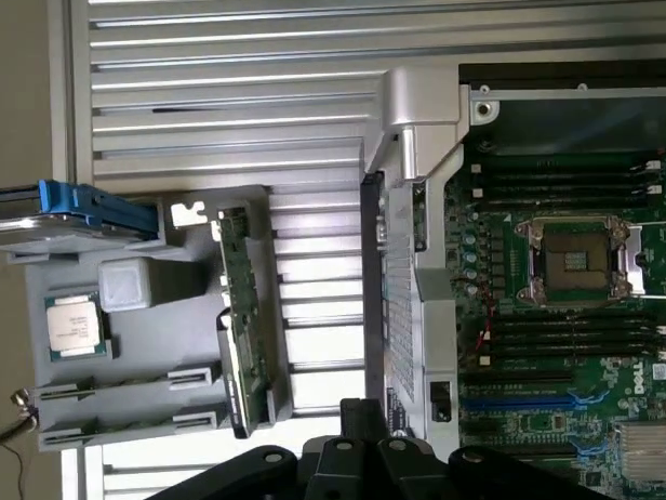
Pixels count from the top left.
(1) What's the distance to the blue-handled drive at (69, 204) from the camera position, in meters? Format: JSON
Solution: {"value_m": 0.223}
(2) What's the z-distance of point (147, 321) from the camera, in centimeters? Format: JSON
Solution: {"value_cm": 36.8}
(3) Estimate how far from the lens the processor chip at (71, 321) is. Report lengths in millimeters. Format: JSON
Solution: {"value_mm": 354}
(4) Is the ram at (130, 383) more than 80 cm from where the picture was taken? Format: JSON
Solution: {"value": false}
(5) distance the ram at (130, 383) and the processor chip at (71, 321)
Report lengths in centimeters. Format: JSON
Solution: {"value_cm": 7.2}
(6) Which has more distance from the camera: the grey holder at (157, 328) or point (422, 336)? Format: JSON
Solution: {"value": "grey holder at (157, 328)"}
